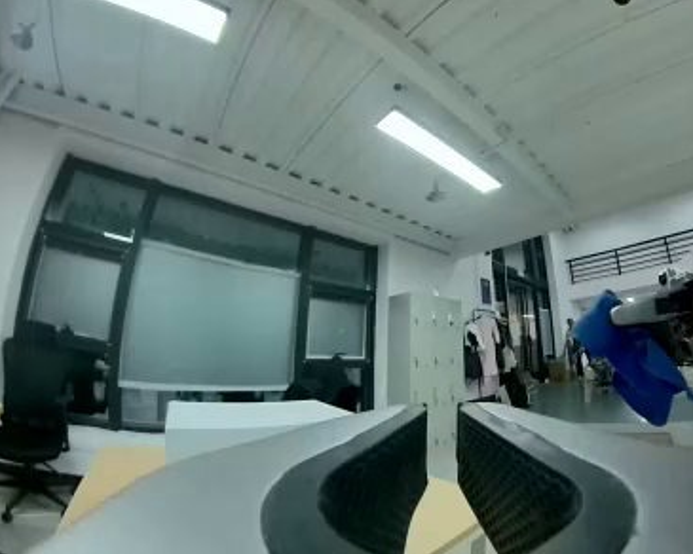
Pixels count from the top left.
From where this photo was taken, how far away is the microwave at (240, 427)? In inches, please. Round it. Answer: Roughly 25 in from the viewpoint.
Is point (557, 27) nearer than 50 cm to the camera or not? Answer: no
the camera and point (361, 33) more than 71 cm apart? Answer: yes
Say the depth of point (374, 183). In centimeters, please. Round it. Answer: It's 326 cm away.
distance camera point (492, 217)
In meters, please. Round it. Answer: Its depth is about 3.66 m.
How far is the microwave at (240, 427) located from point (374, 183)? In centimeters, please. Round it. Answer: I'd say 304 cm.
